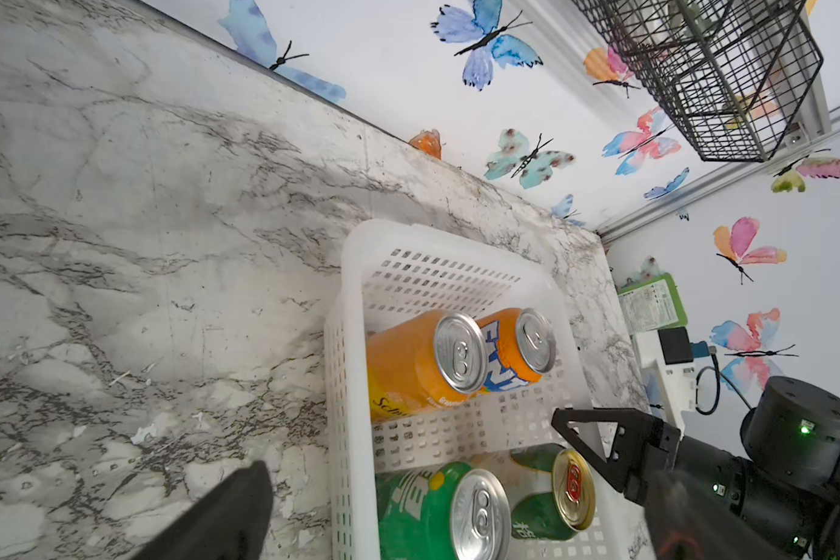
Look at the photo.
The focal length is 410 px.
### Horizontal and vertical move so the jaws point at the bright green can at [446, 525]?
1 centimeter to the left, 15 centimeters down.

### The orange can at [425, 358]: how far in front of the fingers, along the direction the hand points?
About 15 centimeters.

### How should I move, left or right, to get my gripper in line with the basket at [413, 270]?
Left.

### left or right of the jaws: the orange can at [425, 358]
Left.

### Along the tool's pointing axis, how far past the tip is the bright green can at [446, 525]?
About 8 centimeters.

### Given the gripper's current pointing direction, how far ahead of the fingertips is the basket at [413, 270]?
About 21 centimeters.

